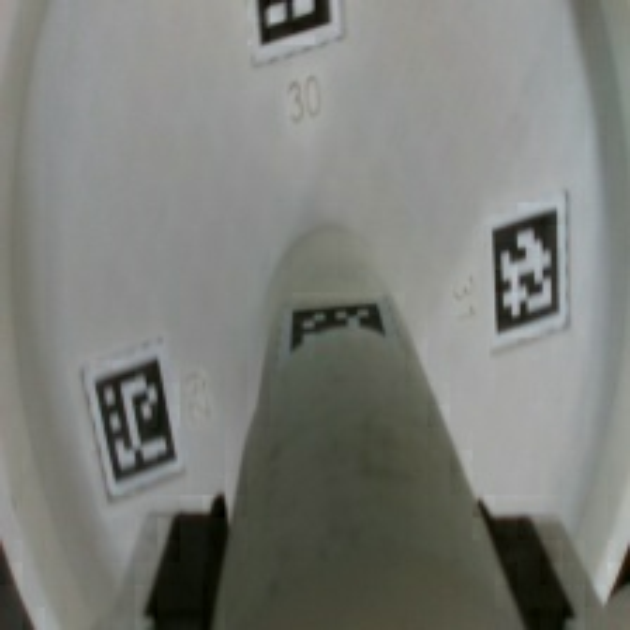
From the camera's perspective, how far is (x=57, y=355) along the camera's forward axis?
5.25 inches

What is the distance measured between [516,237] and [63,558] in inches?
5.96

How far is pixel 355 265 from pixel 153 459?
7.3cm

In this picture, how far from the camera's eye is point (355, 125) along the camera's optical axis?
0.422ft

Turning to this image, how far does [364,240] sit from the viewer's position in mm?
134

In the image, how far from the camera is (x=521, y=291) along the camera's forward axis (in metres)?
0.14

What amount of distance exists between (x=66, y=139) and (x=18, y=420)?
4.8 centimetres

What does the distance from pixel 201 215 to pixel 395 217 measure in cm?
5.8

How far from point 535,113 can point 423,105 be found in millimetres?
34

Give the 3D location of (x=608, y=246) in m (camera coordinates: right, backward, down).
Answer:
(0.090, -0.138, -0.011)

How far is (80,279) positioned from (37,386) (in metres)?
0.02

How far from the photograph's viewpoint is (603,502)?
0.15 m

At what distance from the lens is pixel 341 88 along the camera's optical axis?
0.416 ft

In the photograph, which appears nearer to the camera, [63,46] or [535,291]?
[63,46]

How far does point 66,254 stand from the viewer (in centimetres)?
12.9

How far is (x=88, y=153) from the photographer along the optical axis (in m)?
0.12

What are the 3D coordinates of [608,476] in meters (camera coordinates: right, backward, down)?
(0.095, -0.145, 0.031)

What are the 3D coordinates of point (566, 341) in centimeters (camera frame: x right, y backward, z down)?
(8.0, -14.4, 0.6)

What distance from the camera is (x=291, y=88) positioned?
4.96 inches

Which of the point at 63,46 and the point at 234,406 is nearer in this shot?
the point at 63,46
